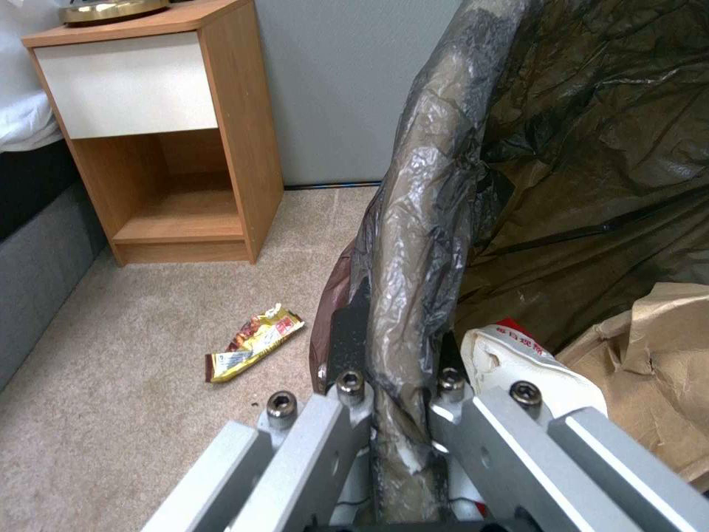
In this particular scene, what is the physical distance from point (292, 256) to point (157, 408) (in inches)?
14.72

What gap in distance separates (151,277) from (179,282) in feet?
0.25

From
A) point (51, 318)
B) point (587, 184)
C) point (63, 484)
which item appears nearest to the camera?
point (587, 184)

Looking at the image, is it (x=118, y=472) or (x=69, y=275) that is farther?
(x=69, y=275)

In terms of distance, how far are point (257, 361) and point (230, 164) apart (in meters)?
0.31

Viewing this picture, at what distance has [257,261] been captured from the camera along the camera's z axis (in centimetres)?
86.2

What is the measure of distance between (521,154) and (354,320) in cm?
14.5

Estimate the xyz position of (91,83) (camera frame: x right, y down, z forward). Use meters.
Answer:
(-0.529, -0.278, 0.721)

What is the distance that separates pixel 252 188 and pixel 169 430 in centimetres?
43.1

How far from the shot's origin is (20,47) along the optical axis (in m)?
0.71

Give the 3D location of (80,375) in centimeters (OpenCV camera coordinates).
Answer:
(-50.6, 14.8, 66.1)

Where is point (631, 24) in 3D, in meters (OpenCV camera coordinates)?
(0.136, -0.090, 0.177)

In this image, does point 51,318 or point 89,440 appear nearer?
point 89,440

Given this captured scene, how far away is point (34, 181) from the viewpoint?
2.502ft

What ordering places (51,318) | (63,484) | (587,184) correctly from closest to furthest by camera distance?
(587,184) < (63,484) < (51,318)

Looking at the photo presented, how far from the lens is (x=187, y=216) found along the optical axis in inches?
35.75

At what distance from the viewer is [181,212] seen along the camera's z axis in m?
0.92

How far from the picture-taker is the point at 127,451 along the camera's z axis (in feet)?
1.85

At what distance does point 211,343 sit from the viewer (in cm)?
70.3

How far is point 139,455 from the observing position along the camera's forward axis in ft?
1.84

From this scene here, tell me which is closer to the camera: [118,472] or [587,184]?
[587,184]

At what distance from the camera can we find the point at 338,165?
3.226ft

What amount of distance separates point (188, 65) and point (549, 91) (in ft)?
2.13
